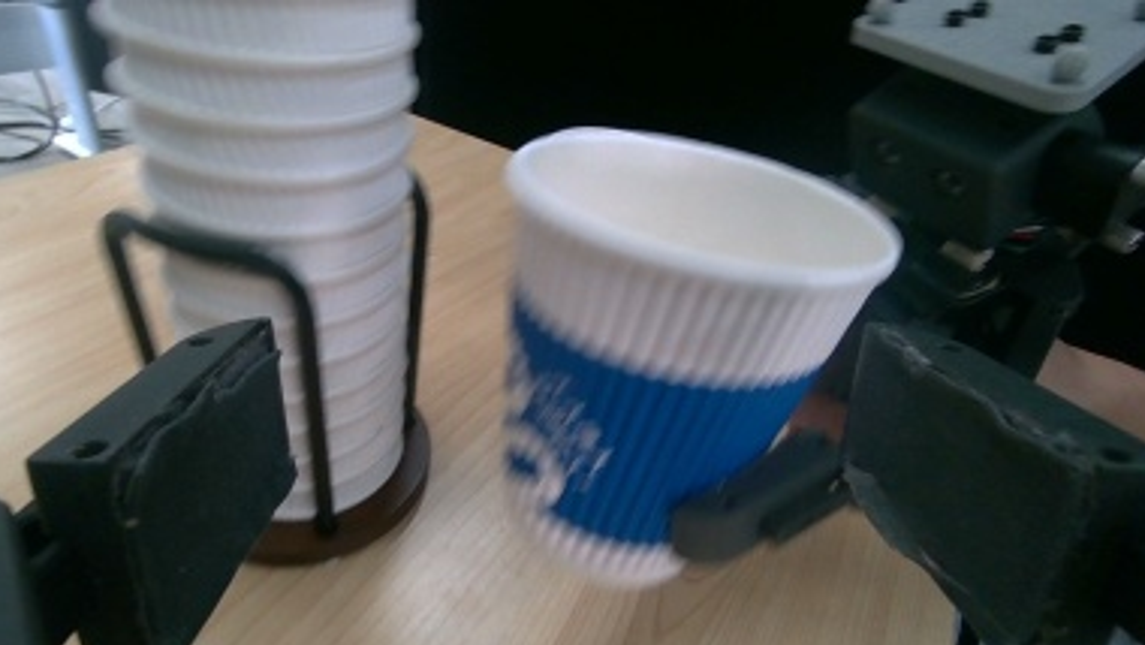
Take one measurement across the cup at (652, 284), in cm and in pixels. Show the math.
True span ≈ 9.4 cm
Edges: (512, 485), (743, 154)
Apparent span = √((743 − 512)² + (485 − 154)²) = 404 px
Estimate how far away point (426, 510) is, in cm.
27.4
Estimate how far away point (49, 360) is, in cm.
30.9
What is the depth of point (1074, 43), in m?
0.14
